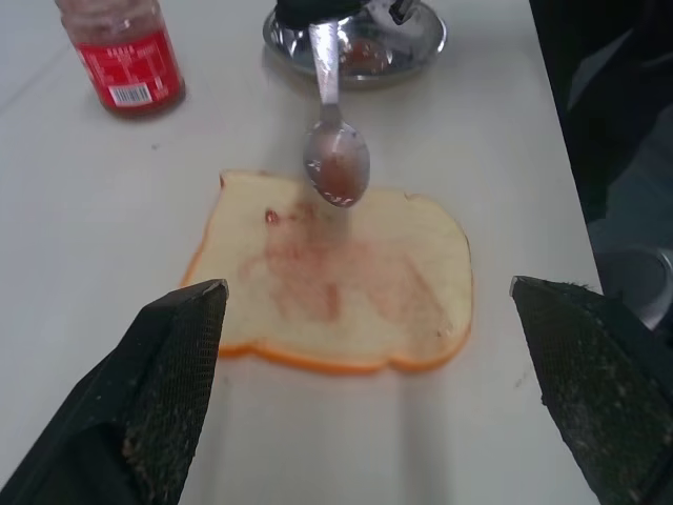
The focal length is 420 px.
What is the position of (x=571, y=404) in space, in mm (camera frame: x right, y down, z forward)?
(44, 28, 77)

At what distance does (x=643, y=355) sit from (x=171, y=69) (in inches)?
11.88

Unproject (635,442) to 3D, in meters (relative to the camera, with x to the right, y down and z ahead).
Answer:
(0.046, 0.028, 0.063)

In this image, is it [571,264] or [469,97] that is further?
[469,97]

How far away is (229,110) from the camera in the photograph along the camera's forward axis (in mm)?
294

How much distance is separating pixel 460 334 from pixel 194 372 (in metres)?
0.131

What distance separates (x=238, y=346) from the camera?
7.11 inches

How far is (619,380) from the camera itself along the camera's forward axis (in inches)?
2.56

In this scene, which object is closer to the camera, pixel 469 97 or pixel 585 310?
pixel 585 310

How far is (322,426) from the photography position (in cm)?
16.8

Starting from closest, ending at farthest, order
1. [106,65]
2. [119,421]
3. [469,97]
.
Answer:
[119,421] < [106,65] < [469,97]

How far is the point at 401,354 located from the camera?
17.5 cm

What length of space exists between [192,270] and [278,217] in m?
0.050

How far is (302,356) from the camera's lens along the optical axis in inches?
6.97

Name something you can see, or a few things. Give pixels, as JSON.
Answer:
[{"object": "spoon", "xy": [334, 158]}]

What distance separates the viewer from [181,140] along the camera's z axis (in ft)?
0.906

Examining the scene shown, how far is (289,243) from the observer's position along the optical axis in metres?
0.208

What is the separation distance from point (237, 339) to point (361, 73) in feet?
0.744
